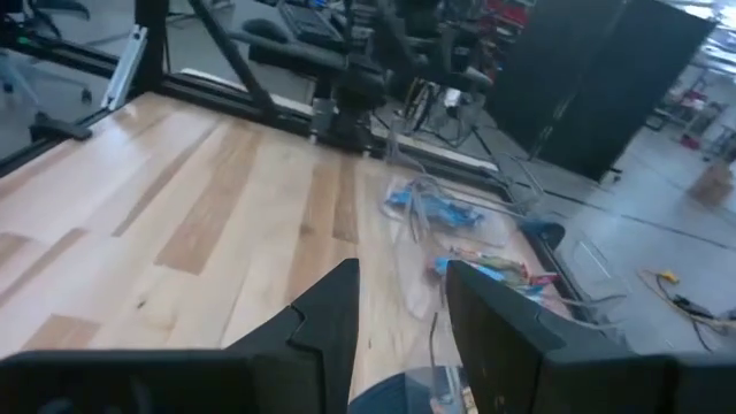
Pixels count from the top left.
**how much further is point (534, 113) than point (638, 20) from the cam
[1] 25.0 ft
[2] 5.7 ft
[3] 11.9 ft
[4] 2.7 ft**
[4] 2.7 ft

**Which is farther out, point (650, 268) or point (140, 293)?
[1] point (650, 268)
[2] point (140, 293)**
[1] point (650, 268)

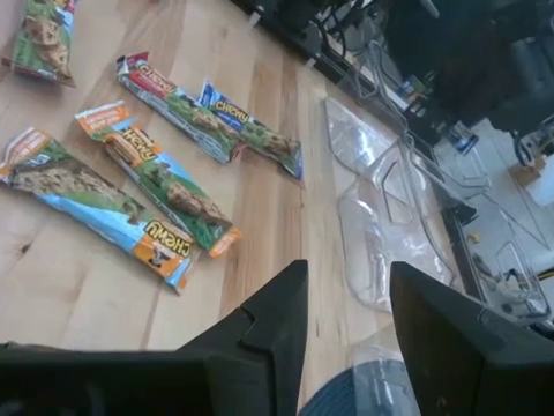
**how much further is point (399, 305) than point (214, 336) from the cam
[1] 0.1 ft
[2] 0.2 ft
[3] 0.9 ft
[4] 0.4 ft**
[1] 0.1 ft

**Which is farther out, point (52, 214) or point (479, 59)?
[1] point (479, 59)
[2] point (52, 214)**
[1] point (479, 59)

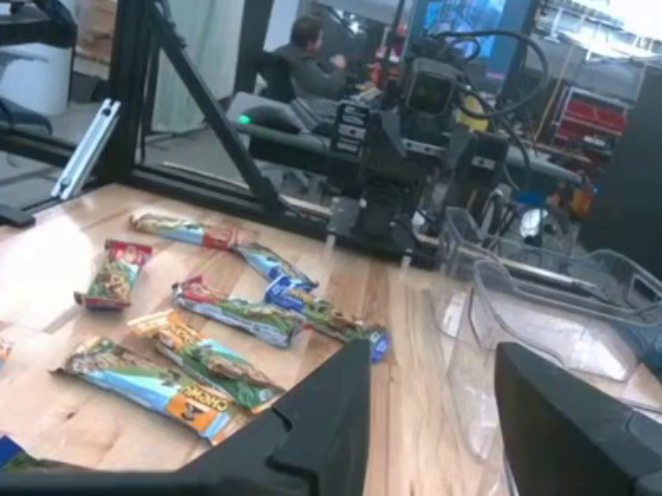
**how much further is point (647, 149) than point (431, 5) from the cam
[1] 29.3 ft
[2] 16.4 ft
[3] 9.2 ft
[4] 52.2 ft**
[3] 9.2 ft

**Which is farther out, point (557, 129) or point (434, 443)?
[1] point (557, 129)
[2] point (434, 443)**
[1] point (557, 129)

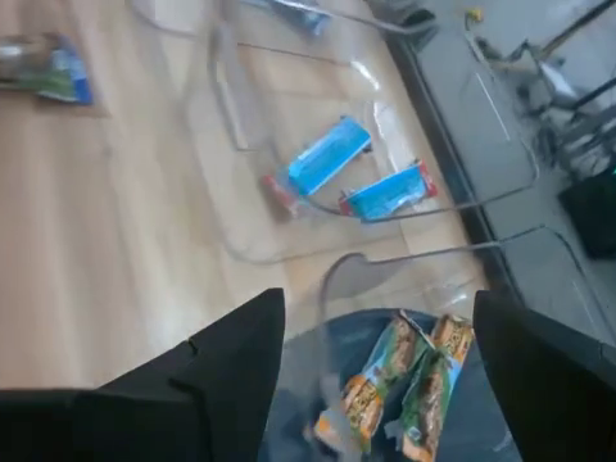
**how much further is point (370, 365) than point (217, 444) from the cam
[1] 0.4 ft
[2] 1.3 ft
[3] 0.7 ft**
[3] 0.7 ft

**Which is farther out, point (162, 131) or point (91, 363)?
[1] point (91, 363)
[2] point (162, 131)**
[2] point (162, 131)

